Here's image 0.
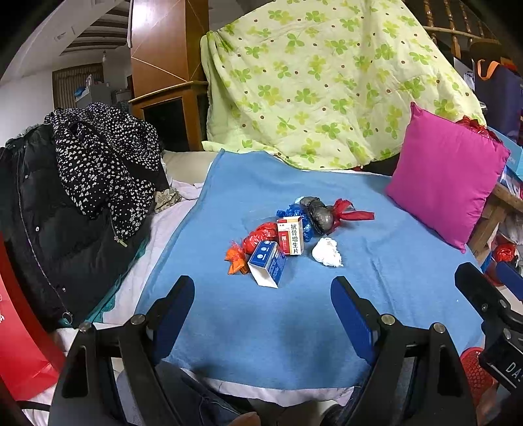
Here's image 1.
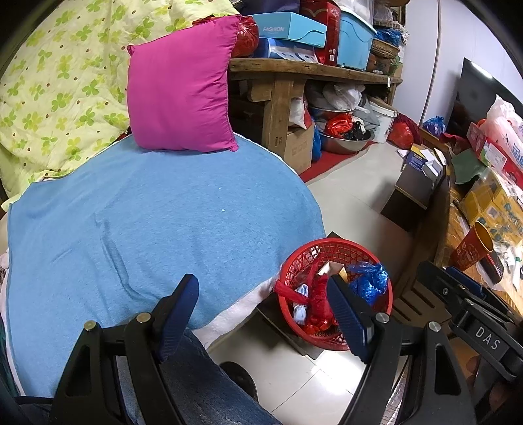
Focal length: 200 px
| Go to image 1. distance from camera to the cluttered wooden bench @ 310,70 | 554 millimeters |
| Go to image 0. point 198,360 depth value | 292 millimeters |
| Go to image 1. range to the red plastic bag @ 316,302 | 357 millimeters |
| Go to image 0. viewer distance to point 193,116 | 906 millimeters |
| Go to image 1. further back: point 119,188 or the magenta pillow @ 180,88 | point 119,188 |
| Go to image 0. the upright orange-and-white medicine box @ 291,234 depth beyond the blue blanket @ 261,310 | 86 millimeters |
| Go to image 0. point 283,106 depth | 936 millimeters |
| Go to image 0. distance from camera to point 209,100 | 988 millimeters |
